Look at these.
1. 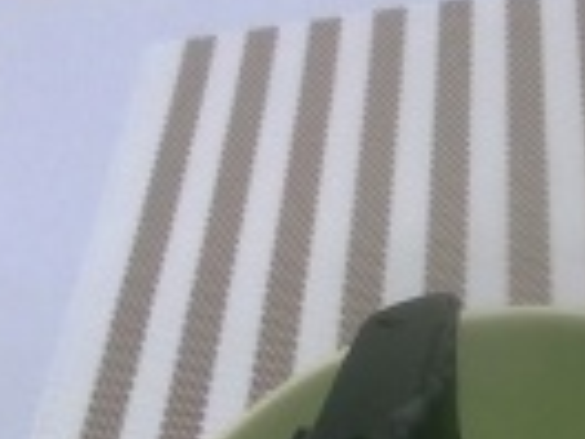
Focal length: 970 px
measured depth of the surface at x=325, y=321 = 0.260 m
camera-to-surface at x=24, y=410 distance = 0.278 m
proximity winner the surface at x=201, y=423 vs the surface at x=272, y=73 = the surface at x=201, y=423
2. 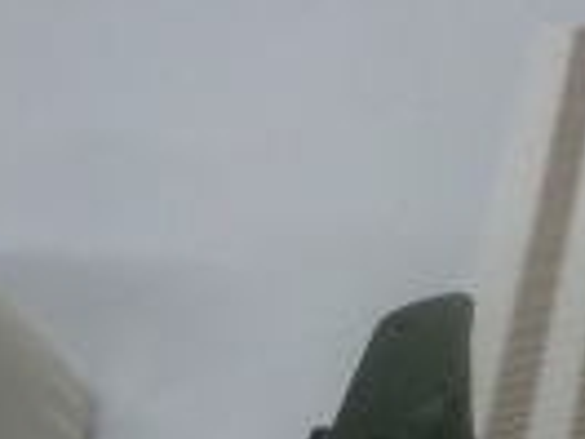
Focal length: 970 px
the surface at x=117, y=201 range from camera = 0.355 m
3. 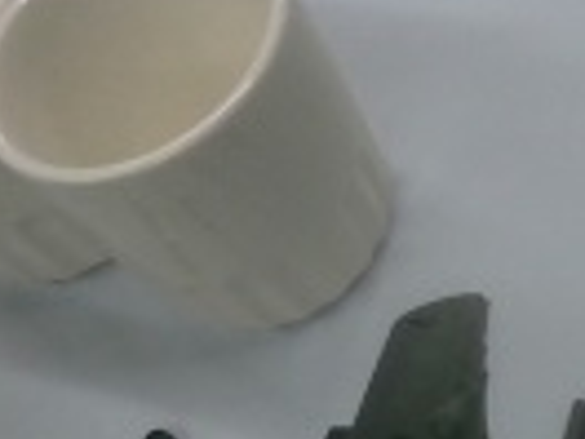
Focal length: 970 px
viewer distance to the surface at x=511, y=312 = 0.205 m
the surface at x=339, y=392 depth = 0.212 m
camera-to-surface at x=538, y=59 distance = 0.240 m
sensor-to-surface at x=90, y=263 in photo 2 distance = 0.339 m
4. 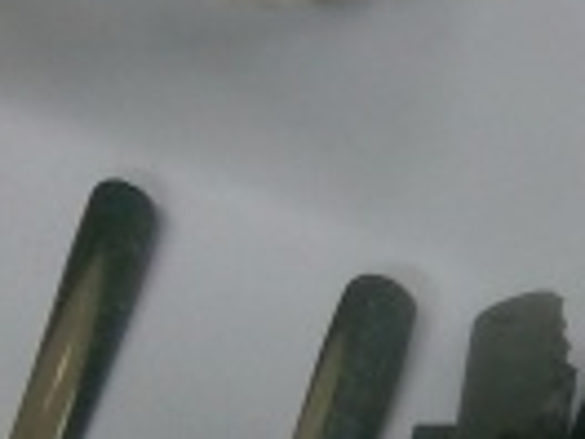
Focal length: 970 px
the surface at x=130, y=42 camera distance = 0.140 m
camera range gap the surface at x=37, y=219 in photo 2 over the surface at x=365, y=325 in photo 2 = 0.084 m
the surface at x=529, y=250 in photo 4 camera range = 0.113 m
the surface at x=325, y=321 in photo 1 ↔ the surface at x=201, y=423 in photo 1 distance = 0.041 m
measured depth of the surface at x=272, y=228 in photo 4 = 0.126 m
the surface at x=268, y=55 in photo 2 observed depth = 0.382 m
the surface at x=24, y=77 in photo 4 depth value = 0.145 m
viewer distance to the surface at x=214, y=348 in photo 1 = 0.268 m
